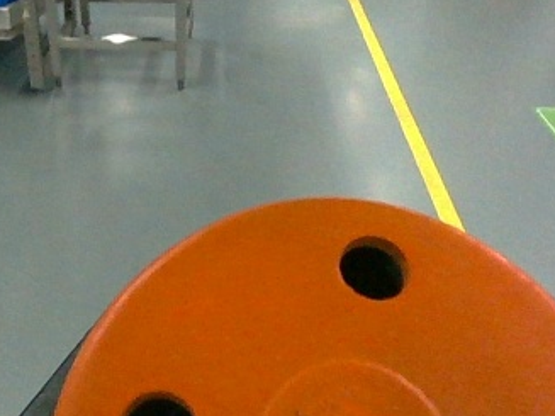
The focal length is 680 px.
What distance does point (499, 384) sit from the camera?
0.084 m

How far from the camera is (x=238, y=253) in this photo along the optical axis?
8.9 cm

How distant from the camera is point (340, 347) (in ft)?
0.279

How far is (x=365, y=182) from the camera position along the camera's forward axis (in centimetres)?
209.6

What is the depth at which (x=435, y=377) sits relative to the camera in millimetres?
84

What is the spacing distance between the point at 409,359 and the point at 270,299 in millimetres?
18

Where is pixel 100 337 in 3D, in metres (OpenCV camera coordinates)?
(-0.022, 0.016, 0.084)

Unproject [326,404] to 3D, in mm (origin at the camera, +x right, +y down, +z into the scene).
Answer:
(5, 22, 81)

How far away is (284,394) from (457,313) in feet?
0.079

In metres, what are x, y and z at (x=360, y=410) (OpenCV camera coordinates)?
(0.009, 0.023, 0.080)

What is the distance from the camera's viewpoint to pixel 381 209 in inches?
3.67

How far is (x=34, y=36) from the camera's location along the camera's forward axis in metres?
2.319

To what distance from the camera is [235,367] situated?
0.082m

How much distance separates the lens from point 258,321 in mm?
85
